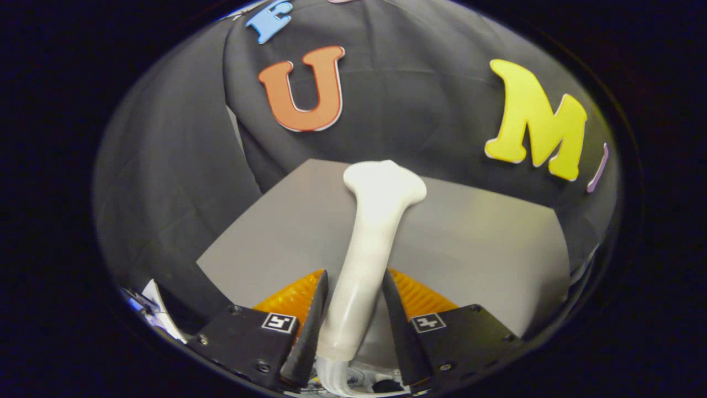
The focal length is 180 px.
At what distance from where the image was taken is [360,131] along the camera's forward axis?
1.289 ft

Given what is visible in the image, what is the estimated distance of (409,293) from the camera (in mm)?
88

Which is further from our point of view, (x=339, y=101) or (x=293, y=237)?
(x=339, y=101)

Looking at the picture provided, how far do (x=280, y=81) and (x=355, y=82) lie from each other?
21.7 centimetres

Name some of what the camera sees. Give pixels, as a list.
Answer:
- white garment steamer (372, 232)
- ribbed whitish hose (334, 381)

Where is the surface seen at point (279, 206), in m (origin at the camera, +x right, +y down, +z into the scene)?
(-0.091, 0.006, 0.192)

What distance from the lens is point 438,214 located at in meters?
0.170

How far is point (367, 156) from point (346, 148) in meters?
0.061

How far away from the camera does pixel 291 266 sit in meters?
0.133

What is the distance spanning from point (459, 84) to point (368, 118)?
0.756 feet

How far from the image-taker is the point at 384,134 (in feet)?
1.250

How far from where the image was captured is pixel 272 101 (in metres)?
0.385

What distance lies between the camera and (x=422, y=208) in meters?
0.180

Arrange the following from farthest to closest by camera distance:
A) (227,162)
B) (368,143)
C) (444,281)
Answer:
(227,162), (368,143), (444,281)

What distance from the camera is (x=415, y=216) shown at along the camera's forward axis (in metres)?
0.174

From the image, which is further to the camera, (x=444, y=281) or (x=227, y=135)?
(x=227, y=135)

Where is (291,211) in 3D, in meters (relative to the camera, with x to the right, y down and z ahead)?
(-0.073, 0.012, 0.185)

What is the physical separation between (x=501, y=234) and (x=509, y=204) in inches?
2.71
